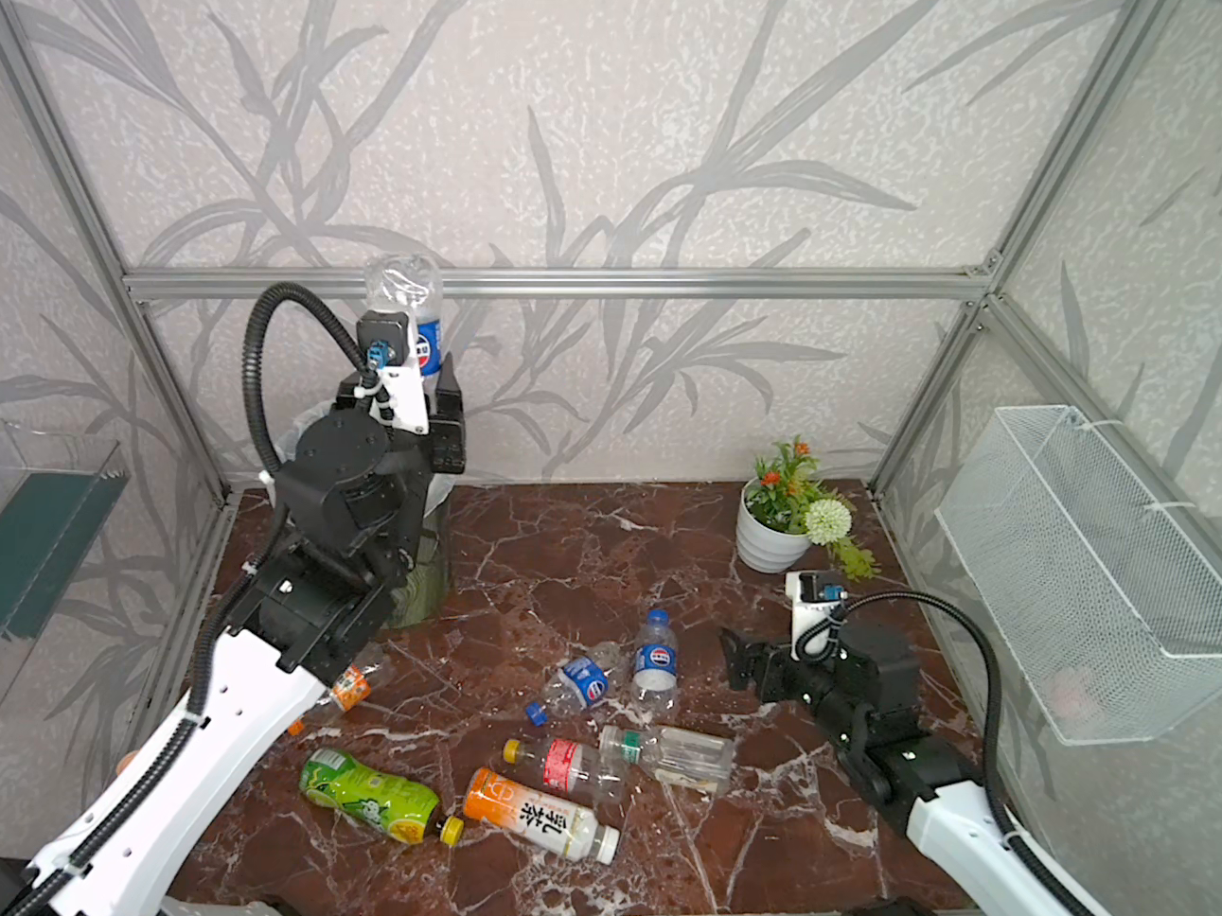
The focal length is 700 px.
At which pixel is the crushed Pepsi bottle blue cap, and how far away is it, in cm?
(583, 681), 94.0 cm
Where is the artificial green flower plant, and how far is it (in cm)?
(788, 489), 100.9 cm
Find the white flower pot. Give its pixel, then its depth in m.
(767, 548), 1.053 m
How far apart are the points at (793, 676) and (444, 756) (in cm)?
45.5
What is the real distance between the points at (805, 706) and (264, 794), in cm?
65.9
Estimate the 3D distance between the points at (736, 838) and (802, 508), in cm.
45.9
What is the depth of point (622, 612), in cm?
106.5
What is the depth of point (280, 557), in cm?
48.4
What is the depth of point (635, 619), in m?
1.057
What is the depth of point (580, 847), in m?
0.805
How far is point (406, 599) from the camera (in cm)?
99.2
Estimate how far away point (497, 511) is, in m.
1.205
